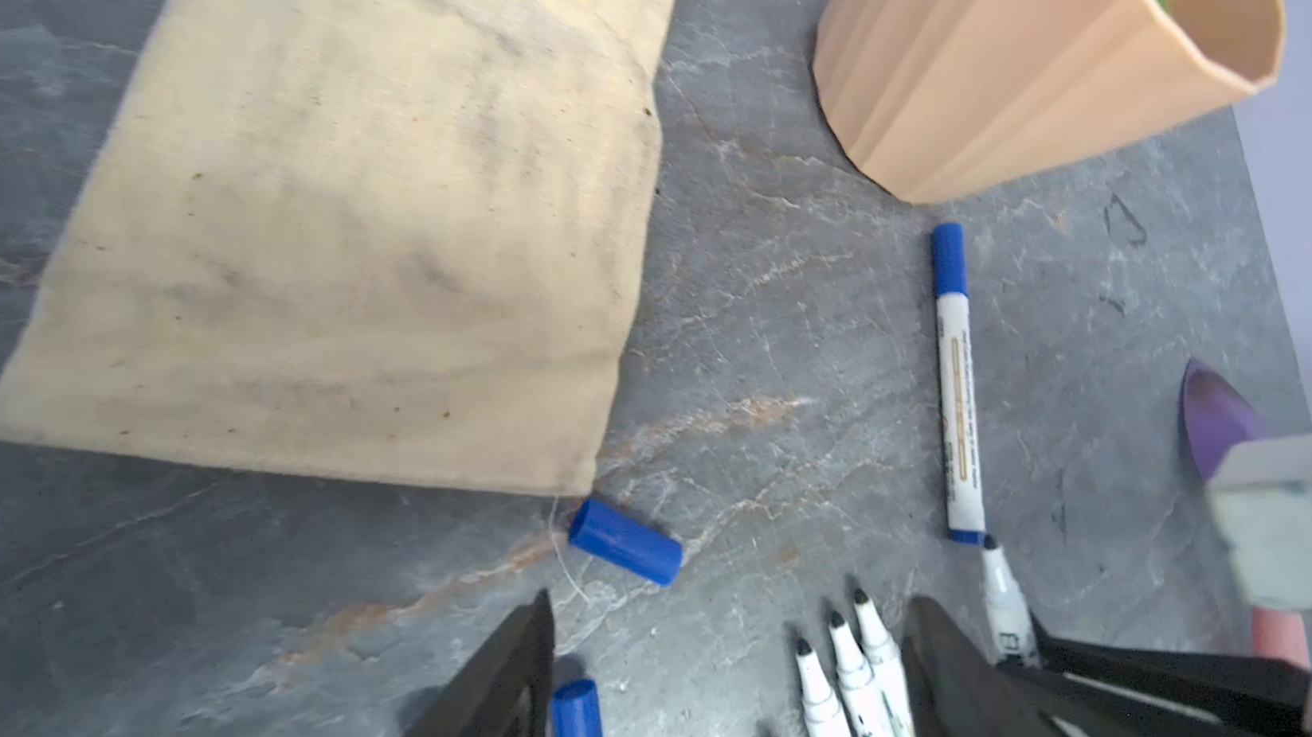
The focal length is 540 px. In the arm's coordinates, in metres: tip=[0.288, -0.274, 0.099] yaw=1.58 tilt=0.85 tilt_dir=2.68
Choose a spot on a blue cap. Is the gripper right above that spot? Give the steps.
Blue cap: pixel (606, 534)
Where the gripper would land: (583, 576)
Gap right in the image ≈ 0.003 m
Gap up in the image ≈ 0.012 m
Image right, in the arm's axes = (cos(yaw), sin(yaw)) = (cos(1.58), sin(1.58)) = (-0.009, 1.000)
Image up, in the arm's axes = (-sin(yaw), cos(yaw)) = (-1.000, -0.009)
Move = gap right · image right + gap up · image up = 0.003 · (-0.009, 1.000) + 0.012 · (-1.000, -0.009) = (-0.012, 0.003) m
Target = tip + move = (0.288, -0.274) + (-0.012, 0.003) = (0.276, -0.271) m
Distance to move = √((-0.012)² + 0.003²) = 0.012 m
Lined up (within 0.02 m)? 0.012 < 0.02, so yes
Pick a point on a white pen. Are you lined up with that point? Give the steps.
White pen: pixel (856, 677)
Where the gripper would land: (583, 576)
Gap right in the image ≈ 0.096 m
Gap up in the image ≈ -0.036 m
Image right, in the arm's axes = (cos(yaw), sin(yaw)) = (cos(1.58), sin(1.58)) = (-0.009, 1.000)
Image up, in the arm's axes = (-sin(yaw), cos(yaw)) = (-1.000, -0.009)
Move = gap right · image right + gap up · image up = 0.096 · (-0.009, 1.000) + (-0.036) · (-1.000, -0.009) = (0.035, 0.096) m
Target = tip + move = (0.288, -0.274) + (0.035, 0.096) = (0.323, -0.178) m
Distance to move = √(0.035² + 0.096²) = 0.102 m
Lined up (within 0.02 m)? 0.102 ≥ 0.02, so no
